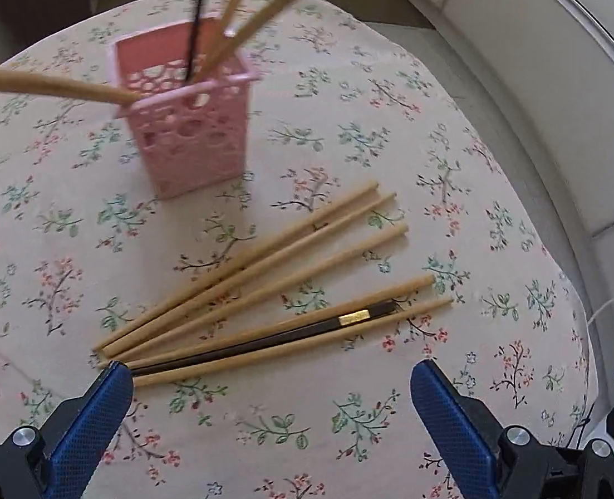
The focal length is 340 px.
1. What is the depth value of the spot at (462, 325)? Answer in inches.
9.4 inches
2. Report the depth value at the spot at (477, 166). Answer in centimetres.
30.2 centimetres
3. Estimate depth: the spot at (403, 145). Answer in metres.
0.292 metres
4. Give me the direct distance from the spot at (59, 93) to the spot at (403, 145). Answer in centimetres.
26.8 centimetres
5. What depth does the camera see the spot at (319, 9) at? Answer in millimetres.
351 millimetres
